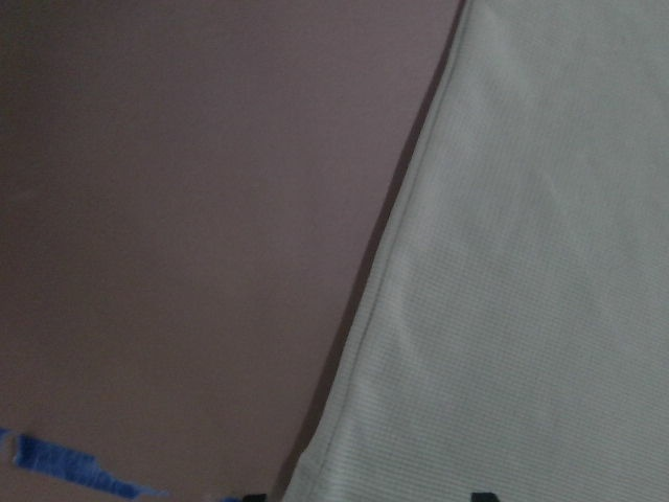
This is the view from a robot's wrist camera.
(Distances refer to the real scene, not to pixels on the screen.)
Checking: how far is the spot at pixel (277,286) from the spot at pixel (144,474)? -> I get 8.2 cm.
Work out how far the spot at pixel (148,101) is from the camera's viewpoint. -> It's about 18.1 cm away.
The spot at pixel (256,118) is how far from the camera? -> About 19.0 cm from the camera.
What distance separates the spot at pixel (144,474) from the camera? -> 17.4 cm, roughly.
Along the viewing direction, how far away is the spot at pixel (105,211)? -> Roughly 17.5 cm from the viewpoint.
